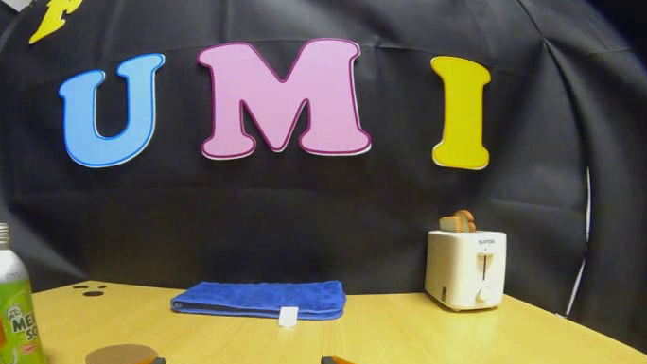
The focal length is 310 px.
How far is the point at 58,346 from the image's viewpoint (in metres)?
0.235

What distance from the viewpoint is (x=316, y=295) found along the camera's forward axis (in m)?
0.585

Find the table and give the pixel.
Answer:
[487, 358]

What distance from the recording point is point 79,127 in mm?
608

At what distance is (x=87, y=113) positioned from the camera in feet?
1.999

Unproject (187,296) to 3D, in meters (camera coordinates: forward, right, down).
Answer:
(0.529, -0.271, 0.263)

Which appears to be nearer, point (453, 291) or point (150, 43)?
point (453, 291)

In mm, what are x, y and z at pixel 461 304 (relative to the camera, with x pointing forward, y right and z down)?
(493, 277, 240)

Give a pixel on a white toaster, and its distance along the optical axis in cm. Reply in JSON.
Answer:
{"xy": [466, 267], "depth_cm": 50.3}

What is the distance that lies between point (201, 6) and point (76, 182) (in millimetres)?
655

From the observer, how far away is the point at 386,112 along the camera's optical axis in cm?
67.2

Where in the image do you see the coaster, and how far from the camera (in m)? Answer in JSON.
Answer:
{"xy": [120, 357], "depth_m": 0.248}

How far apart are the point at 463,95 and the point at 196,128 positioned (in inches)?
25.48

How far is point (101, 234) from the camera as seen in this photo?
64.3 cm

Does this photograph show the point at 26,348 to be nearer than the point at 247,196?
Yes

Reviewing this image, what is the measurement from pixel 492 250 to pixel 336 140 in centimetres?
41.0

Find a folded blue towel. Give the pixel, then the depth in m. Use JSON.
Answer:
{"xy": [260, 299], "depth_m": 0.552}

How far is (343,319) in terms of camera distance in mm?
498

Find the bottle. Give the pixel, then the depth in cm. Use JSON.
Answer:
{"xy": [12, 321], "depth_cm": 12.6}

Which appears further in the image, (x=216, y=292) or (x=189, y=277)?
(x=189, y=277)

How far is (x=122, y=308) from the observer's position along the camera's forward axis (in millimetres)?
463

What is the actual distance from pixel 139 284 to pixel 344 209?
0.589 meters
